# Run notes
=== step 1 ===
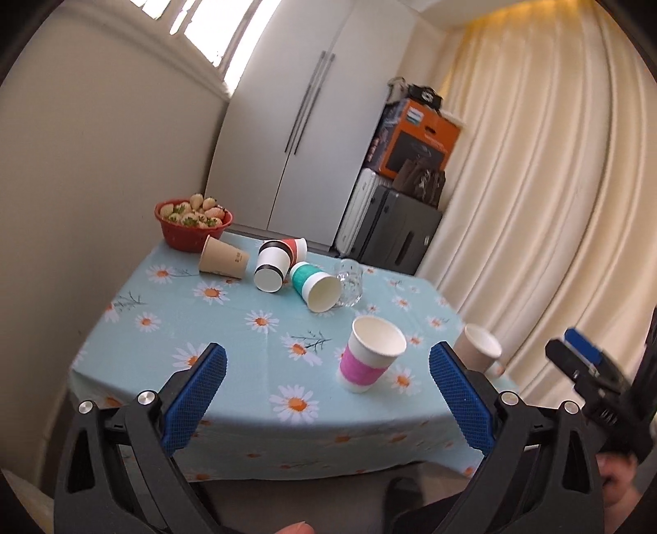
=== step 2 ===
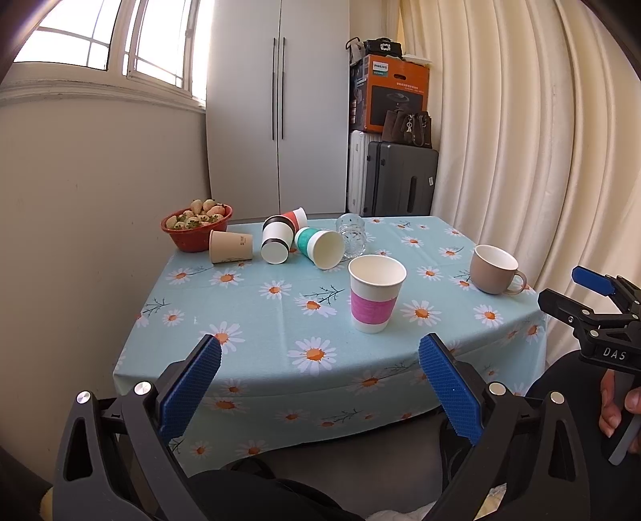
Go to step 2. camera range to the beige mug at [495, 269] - 37 centimetres
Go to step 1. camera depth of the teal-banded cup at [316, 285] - 44 centimetres
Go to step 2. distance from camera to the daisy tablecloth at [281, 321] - 35 centimetres
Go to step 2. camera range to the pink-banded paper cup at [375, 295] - 29 centimetres
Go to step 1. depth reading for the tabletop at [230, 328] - 35 centimetres
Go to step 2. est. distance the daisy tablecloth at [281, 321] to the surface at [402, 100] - 156 centimetres
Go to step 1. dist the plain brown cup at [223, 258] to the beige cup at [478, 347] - 50 centimetres
